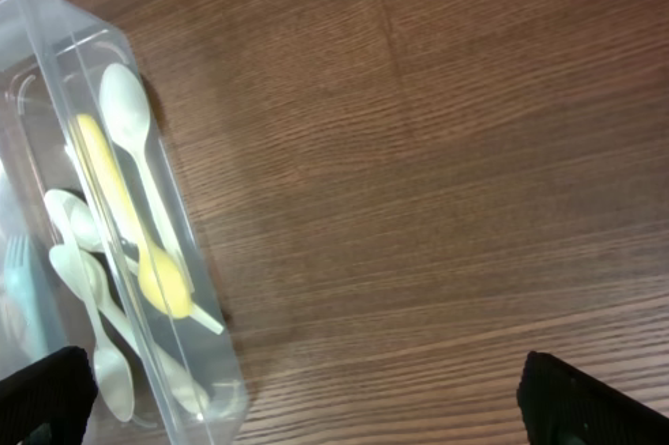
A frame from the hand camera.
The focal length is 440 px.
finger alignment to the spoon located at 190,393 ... 8 cm left, 18 cm down
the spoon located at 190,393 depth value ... 31 cm
